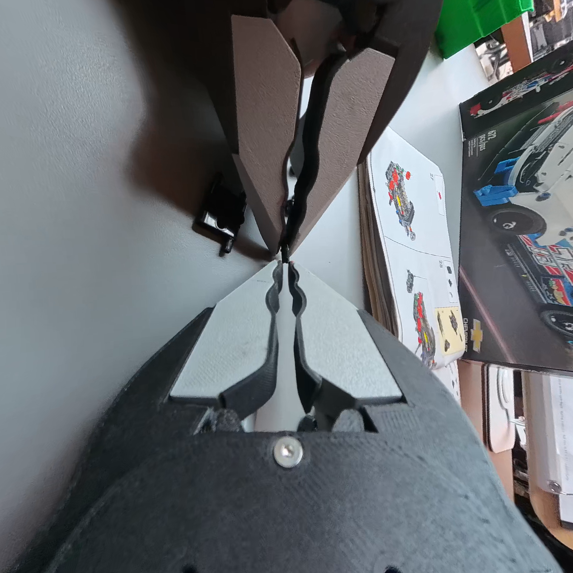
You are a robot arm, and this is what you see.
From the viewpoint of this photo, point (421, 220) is 29 cm away.
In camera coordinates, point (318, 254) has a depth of 18 cm.
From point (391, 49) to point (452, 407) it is 13 cm.
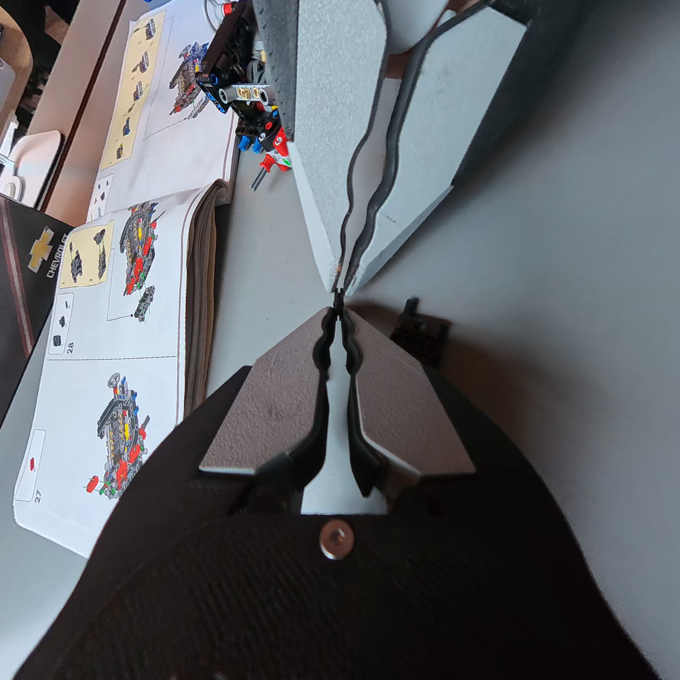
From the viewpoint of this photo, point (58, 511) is 22 cm away.
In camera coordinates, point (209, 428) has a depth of 7 cm.
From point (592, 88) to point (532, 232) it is 7 cm.
